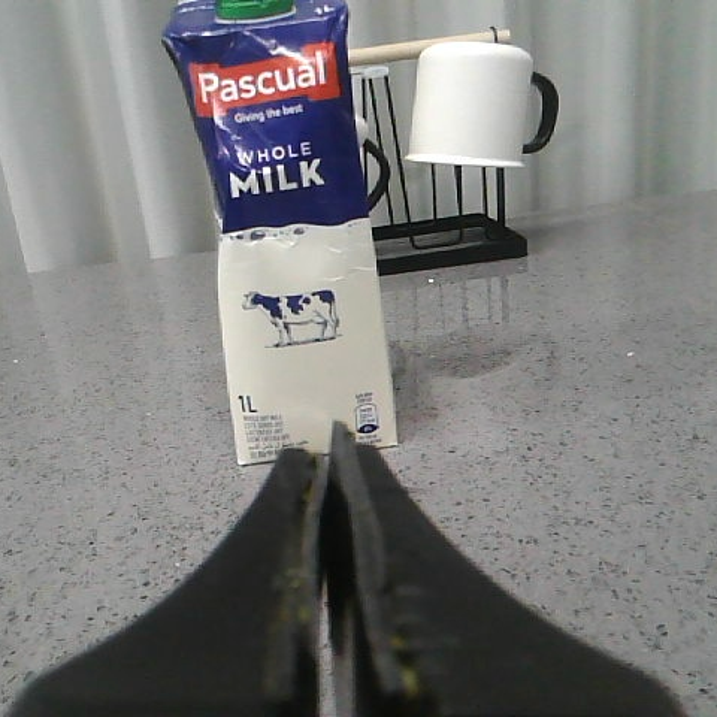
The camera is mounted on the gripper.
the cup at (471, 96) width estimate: 0.085m
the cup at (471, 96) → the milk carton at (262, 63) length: 0.305m
